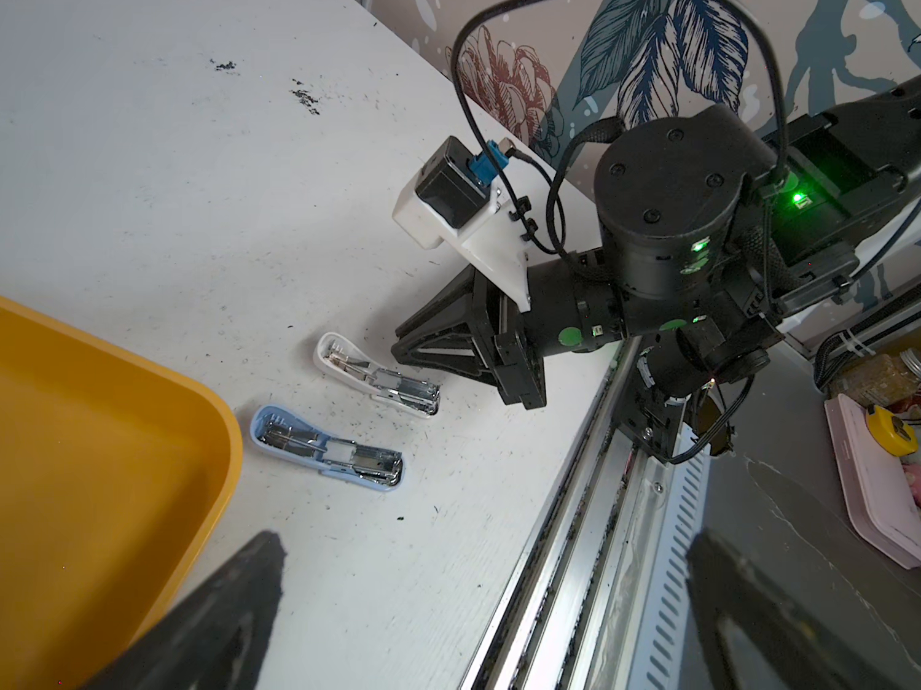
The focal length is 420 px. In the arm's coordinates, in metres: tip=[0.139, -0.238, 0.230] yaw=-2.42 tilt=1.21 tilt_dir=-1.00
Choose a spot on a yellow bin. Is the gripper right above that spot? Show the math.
Yellow bin: pixel (70, 455)
Going straight down, the gripper lands at: (335, 644)
Gap right in the picture ≈ -0.170 m
Gap up in the picture ≈ 0.079 m
Picture right, in the arm's axes = (cos(yaw), sin(yaw)) = (cos(-2.42), sin(-2.42)) = (-0.751, -0.661)
Picture up, in the arm's axes = (-sin(yaw), cos(yaw)) = (0.661, -0.751)
Move = gap right × picture right + gap up × picture up = -0.170 × (-0.751, -0.661) + 0.079 × (0.661, -0.751) = (0.180, 0.053) m
New position = tip + move = (0.139, -0.238) + (0.180, 0.053) = (0.319, -0.185) m
Distance to move = √(0.180² + 0.053²) = 0.188 m
Lined up (within 0.02 m)? 0.188 ≥ 0.02, so no
